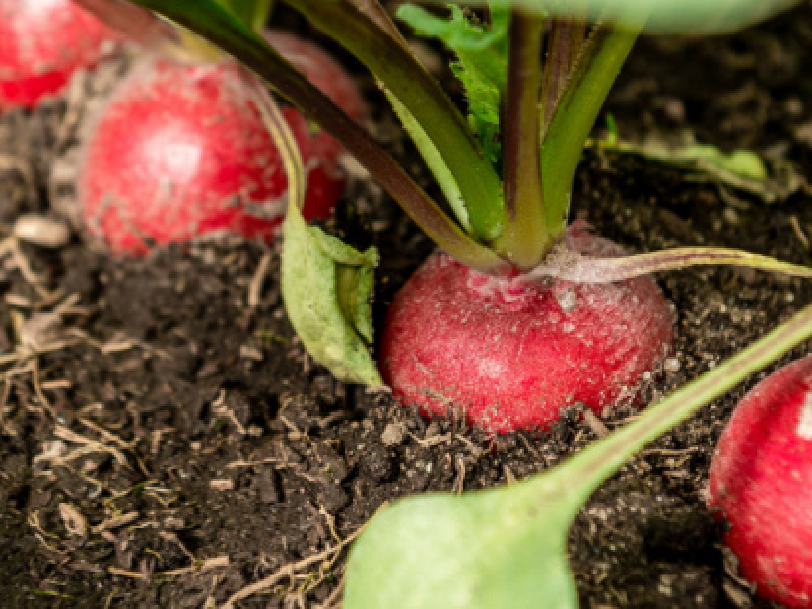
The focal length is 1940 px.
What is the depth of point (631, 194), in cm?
24.6
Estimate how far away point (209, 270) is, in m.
0.248
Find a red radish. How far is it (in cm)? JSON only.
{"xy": [523, 339], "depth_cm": 21.0}
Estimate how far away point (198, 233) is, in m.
0.251
